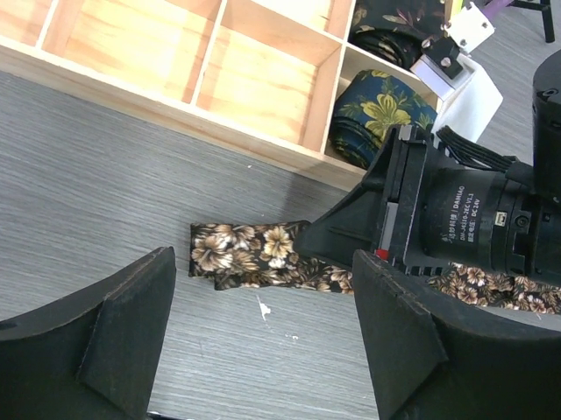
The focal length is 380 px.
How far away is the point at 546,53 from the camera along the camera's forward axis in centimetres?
50.6

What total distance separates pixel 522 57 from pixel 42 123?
1.799 feet

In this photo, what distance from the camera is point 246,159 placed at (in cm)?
34.1

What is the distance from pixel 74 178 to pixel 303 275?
204 millimetres

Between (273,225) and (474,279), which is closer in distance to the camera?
(273,225)

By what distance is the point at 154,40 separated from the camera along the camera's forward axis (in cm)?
32.1

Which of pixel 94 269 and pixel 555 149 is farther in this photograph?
pixel 94 269

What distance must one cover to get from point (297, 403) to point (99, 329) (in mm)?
292

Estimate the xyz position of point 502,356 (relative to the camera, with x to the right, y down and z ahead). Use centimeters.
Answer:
(3.2, 2.1, 5.6)

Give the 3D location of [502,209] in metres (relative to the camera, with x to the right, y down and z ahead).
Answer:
(0.112, 0.000, 0.193)

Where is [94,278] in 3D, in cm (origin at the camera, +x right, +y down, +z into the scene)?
(-14.3, 5.3, 28.5)

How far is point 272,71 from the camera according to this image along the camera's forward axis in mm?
357

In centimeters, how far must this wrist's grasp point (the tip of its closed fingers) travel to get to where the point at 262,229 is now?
15.6

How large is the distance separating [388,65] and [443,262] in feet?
0.63

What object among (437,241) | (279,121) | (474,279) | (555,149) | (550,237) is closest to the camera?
(555,149)

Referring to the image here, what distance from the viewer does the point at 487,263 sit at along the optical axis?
20.2 cm

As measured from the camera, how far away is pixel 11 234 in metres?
0.27

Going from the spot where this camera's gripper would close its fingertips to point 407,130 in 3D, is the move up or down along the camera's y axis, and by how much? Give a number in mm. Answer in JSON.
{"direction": "up", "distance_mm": 64}

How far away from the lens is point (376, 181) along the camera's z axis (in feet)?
0.82

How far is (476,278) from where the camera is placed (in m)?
0.40

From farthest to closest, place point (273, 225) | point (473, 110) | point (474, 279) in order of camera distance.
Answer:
point (474, 279) > point (273, 225) > point (473, 110)

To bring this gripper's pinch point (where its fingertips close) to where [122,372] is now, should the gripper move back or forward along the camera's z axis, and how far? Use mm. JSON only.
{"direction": "back", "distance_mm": 54}

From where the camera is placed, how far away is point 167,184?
31.4 cm

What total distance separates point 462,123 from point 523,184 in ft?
0.22

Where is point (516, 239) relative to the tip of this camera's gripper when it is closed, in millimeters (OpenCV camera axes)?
(125, -4, 41)

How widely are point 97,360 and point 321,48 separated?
33.0 centimetres

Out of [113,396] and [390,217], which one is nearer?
[113,396]
